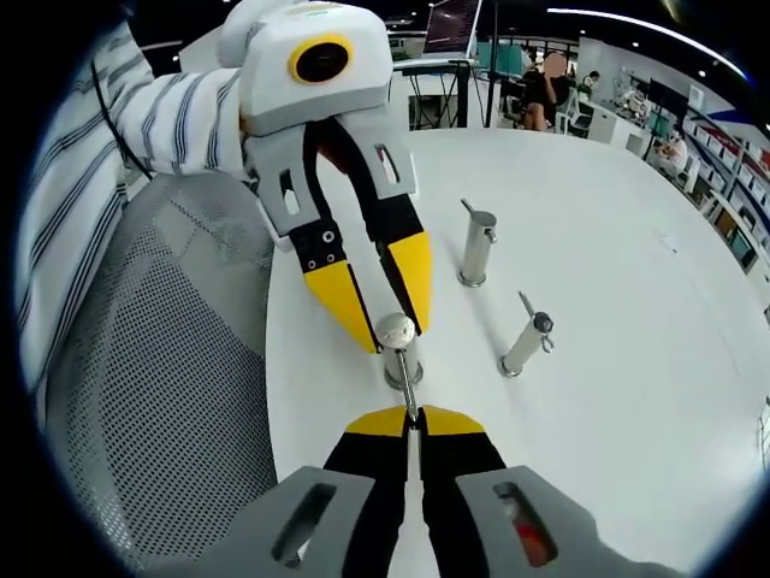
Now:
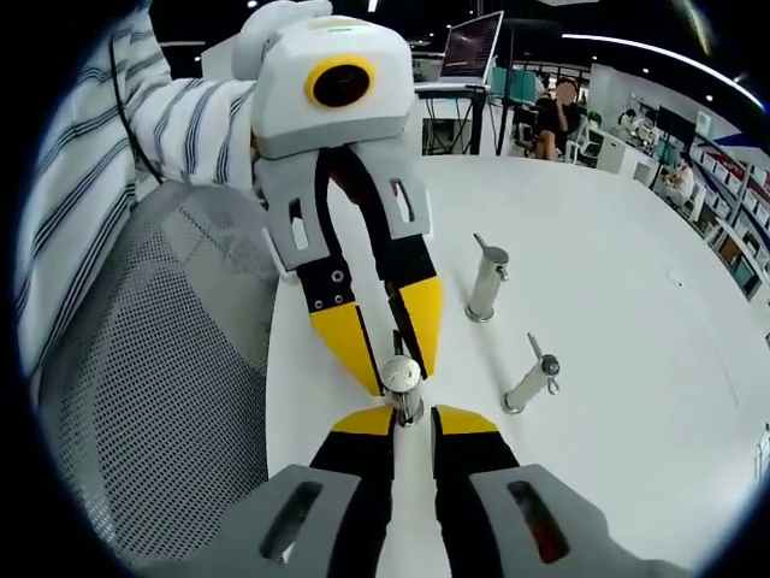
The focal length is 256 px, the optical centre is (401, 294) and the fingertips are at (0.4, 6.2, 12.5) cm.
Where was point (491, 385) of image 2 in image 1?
[487, 349]
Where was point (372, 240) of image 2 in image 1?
[361, 205]
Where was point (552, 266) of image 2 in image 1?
[543, 232]
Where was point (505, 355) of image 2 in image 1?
[499, 319]
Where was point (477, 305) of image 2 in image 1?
[468, 270]
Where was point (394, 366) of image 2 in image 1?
[389, 323]
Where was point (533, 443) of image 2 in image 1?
[532, 406]
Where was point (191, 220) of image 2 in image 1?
[183, 211]
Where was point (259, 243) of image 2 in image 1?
[252, 230]
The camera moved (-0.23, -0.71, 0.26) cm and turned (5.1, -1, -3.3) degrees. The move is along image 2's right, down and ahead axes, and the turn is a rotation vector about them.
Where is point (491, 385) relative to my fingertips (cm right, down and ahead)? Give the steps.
In image 1: (487, 349)
Lens distortion: small
Without the rotation = (487, 349) rotated by (-5.1, 1, 3.3) degrees = (490, 379)
Parallax in y = 379 - 385 = -6 px, too small to triangulate
Estimated depth: about 17.0 cm
Right of the camera: about 6.6 cm
Down from the camera: about 6.7 cm
Offset = (right, down, depth) - fingertips = (6.6, 6.7, 17.0) - (0.4, 6.2, 12.5) = (6.2, 0.5, 4.5) cm
Between the fingers? no
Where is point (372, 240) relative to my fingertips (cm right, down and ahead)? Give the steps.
In image 1: (361, 205)
Lens distortion: small
Without the rotation = (361, 205) rotated by (-5.1, 1, 3.3) degrees = (371, 228)
Parallax in y = 228 - 240 = -12 px
Pixels from centre = 228 - 294 = -66 px
Depth = (focal length * move down - pixels from centre * move ahead) / parallax = (256 * (-0.71) - (-66) * 0.26) / (-12) = (-181.76 - (-17.16)) / (-12) = -164.6 / (-12) = 13.7 cm
Right of the camera = (x - centre x) * depth / focal length = (372 - 401) * 13.7 / 256 = -1.6 cm
Down from the camera = (y - centre y) * depth / focal length = (240 - 294) * 13.7 / 256 = -2.9 cm
Offset = (right, down, depth) - fingertips = (-1.6, -2.9, 13.7) - (0.4, 6.2, 12.5) = (-2.0, -9.1, 1.2) cm
Between the fingers? no
